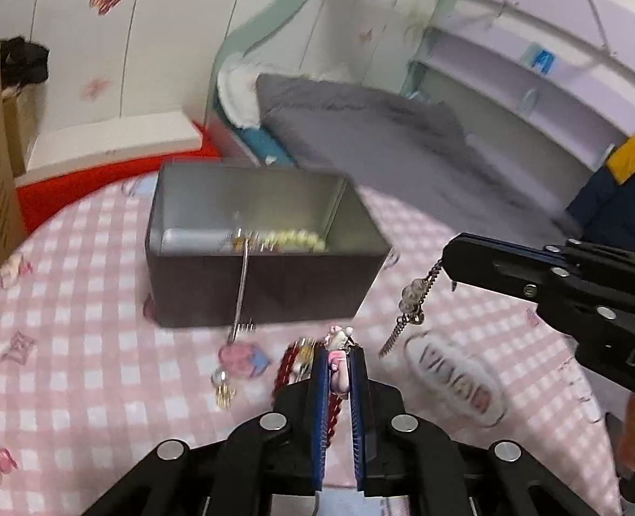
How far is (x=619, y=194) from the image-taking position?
0.83 m

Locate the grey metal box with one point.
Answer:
[262,288]

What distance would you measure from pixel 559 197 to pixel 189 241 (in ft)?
5.20

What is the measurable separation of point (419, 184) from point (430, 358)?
801 mm

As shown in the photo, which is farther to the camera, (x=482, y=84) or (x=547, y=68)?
(x=482, y=84)

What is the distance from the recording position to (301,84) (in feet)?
3.76

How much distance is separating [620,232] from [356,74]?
1.43 metres

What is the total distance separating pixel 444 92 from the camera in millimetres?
1637

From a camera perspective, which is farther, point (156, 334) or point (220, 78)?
point (220, 78)

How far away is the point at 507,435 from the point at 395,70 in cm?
190.0

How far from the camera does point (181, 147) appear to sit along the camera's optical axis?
1028mm

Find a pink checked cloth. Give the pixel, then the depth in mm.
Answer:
[66,401], 135 mm

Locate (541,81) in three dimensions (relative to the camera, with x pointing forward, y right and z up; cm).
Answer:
(113.8, 102.3, 84.8)

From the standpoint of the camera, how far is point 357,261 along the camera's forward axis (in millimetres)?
195

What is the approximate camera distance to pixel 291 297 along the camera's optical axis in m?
0.20

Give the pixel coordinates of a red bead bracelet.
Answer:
[286, 367]

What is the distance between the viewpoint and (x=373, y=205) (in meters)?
0.37

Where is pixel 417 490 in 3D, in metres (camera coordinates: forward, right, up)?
(0.055, 0.020, -0.048)

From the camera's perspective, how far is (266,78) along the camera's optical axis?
1111mm

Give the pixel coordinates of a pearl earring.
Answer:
[223, 386]

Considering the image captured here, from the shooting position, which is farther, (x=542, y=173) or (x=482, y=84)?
(x=482, y=84)
